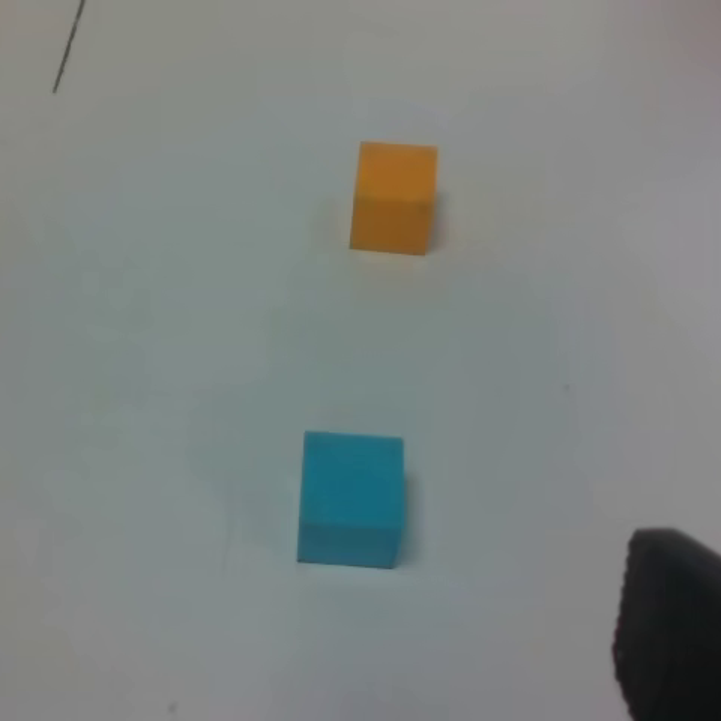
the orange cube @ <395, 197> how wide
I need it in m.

0.040m.

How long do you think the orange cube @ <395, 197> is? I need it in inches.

2.2in.

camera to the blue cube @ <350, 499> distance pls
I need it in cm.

36.1cm.

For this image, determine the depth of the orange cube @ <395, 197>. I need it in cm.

46.1cm.

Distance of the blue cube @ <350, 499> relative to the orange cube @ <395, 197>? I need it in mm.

173mm.

